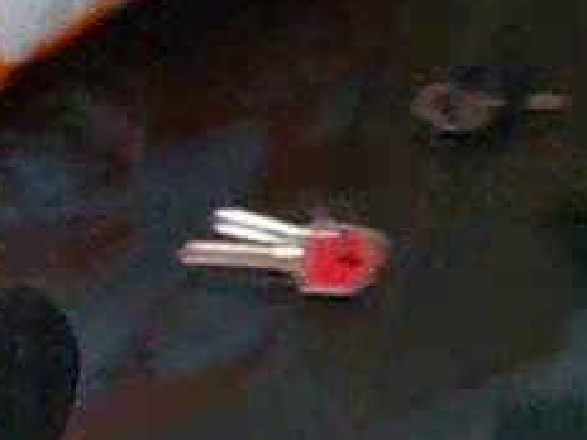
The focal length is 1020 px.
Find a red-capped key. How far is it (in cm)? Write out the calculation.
Location: (330, 256)
Opposite edges: (192, 242), (380, 266)
Apparent span = √((380 − 192)² + (266 − 242)²) = 190 px
Real span ≈ 5.4 cm
Distance from the camera = focal length × real span / apparent span = 1020 × 5.4 / 190 = 29.0 cm
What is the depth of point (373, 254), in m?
0.290
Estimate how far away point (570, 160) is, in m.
0.325
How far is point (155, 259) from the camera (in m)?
0.297
